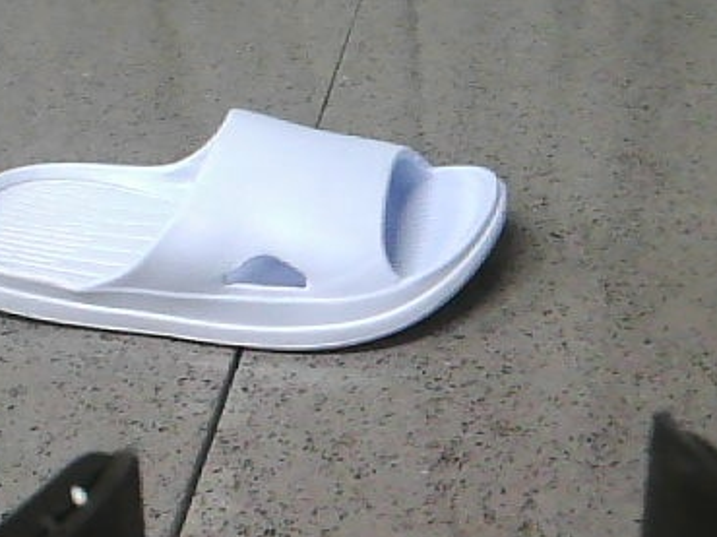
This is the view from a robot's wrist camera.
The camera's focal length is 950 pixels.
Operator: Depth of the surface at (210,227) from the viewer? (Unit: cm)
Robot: 36.0
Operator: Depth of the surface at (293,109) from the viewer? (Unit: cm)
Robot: 52.5
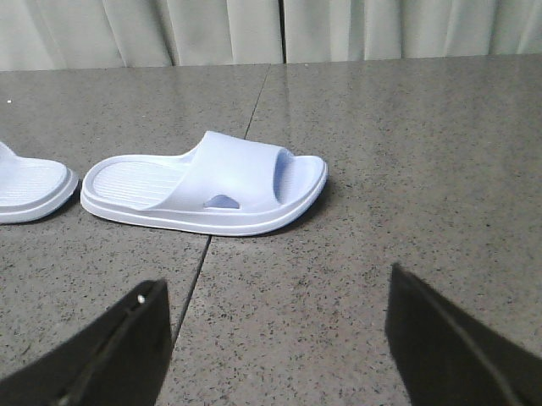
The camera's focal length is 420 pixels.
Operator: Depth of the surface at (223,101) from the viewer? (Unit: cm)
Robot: 60.1
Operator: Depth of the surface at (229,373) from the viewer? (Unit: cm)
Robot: 26.5
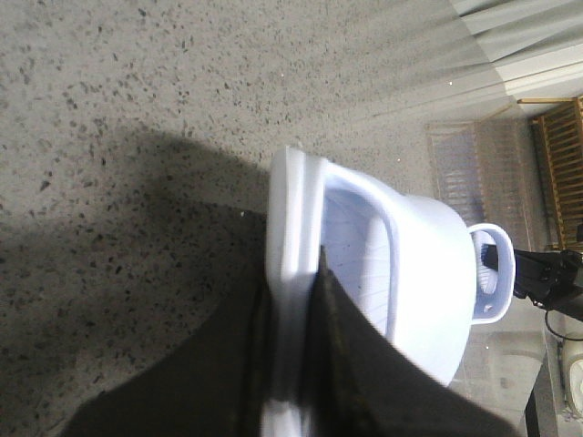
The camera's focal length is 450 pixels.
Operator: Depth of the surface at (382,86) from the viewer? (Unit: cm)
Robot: 39.2
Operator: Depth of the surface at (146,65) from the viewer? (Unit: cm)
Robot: 17.5
